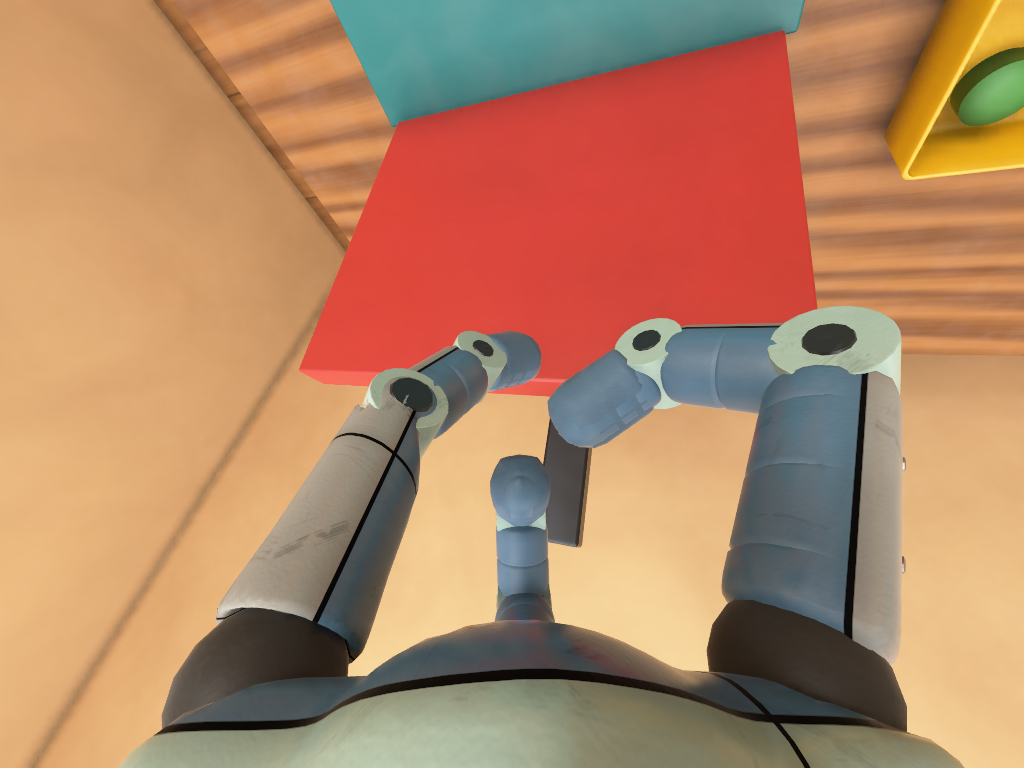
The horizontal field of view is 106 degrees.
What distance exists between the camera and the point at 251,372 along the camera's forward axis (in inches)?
58.48

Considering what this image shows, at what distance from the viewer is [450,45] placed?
29.9 cm

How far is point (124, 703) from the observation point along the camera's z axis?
1016 mm

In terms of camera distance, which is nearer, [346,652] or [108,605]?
[346,652]

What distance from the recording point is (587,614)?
0.835 m

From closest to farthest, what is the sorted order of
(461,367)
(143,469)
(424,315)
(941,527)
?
1. (461,367)
2. (424,315)
3. (941,527)
4. (143,469)

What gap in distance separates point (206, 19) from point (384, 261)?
427 millimetres

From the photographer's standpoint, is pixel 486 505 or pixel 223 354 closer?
pixel 486 505

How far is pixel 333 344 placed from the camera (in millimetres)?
266

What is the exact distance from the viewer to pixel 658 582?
83.0cm

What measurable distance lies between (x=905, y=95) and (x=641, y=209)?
33.6cm

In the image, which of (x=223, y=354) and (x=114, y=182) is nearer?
(x=114, y=182)

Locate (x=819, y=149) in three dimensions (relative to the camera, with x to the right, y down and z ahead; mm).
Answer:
(320, -244, 403)

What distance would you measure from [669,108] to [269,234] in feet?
5.614

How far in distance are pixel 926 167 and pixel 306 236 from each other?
190.0 cm

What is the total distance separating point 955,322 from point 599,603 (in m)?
0.768

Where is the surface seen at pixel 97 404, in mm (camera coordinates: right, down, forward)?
(-1160, 57, 1082)

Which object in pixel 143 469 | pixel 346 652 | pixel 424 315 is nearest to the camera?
pixel 346 652

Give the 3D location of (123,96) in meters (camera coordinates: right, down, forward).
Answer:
(-1.111, -0.822, 1.105)

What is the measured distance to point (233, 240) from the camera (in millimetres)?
1403

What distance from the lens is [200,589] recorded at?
114.1cm

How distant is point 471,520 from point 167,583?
0.995m

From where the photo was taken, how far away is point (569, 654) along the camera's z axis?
2.8 cm
